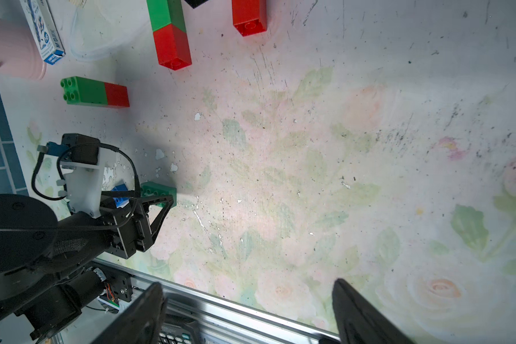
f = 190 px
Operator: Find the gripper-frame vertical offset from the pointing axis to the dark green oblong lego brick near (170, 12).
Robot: 15.5 cm up
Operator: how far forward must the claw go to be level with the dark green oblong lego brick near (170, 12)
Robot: 24.9 cm
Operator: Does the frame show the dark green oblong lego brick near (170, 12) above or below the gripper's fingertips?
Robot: above
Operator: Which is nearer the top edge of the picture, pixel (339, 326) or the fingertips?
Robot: the fingertips
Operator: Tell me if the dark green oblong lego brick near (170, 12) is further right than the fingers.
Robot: no
